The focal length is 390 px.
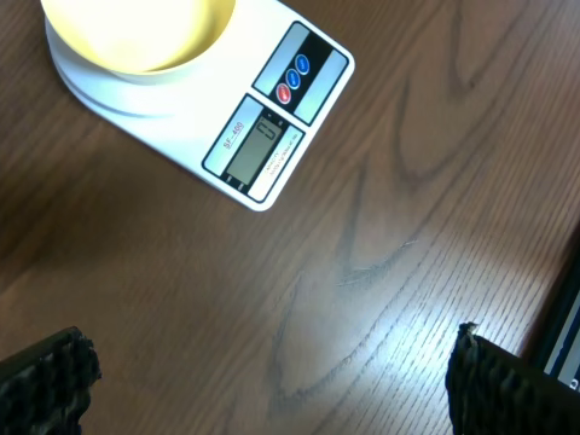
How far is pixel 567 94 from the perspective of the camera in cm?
36.6

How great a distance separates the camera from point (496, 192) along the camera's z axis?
13.65 inches

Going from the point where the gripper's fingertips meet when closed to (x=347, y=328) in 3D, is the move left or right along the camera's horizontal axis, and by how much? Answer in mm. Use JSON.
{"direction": "right", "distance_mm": 50}

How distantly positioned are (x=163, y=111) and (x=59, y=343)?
228mm

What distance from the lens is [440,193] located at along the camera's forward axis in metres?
0.34

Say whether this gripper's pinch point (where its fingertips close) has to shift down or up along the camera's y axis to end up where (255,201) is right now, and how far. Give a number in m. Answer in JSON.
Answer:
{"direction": "up", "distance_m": 0.046}

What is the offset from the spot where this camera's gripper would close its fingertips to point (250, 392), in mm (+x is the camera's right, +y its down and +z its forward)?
(-26, 101, 207)

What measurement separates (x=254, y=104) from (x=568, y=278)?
304 millimetres

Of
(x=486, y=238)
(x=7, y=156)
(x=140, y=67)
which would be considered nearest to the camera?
(x=140, y=67)

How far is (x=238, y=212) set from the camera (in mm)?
313

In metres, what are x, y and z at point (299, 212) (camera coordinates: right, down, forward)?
(0.007, -0.004, 0.320)

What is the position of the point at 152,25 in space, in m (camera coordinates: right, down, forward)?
(-0.095, -0.133, 0.267)

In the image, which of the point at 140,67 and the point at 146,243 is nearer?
the point at 140,67

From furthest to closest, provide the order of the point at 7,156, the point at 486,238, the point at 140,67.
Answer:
the point at 486,238, the point at 7,156, the point at 140,67

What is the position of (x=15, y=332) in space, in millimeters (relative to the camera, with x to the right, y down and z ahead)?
(-205, 86, 282)

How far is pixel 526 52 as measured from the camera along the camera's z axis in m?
0.36

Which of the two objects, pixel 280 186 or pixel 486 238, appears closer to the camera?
pixel 280 186

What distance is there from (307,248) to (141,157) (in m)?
0.15

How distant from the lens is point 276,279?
313mm

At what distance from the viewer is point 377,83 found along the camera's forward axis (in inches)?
13.39

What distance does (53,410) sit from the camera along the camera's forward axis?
82mm

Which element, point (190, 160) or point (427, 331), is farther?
point (427, 331)

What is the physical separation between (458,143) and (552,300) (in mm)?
158

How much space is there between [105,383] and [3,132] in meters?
0.21

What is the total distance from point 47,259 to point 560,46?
48.0 centimetres

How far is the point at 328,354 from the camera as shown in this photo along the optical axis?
31.3cm

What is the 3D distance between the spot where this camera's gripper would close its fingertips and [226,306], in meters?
0.22
